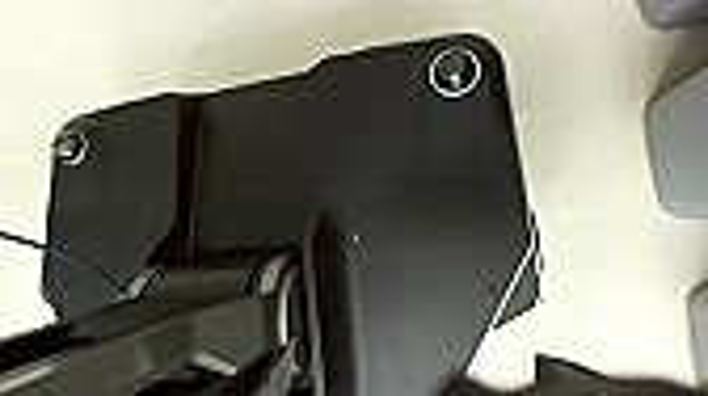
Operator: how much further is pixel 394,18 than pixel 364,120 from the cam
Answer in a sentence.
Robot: It's 289 millimetres farther away.
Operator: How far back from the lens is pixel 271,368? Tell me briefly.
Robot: About 115 millimetres.
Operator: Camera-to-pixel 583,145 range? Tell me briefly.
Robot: 631 millimetres, roughly.
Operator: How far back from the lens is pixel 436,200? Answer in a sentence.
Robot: I'd say 405 millimetres.
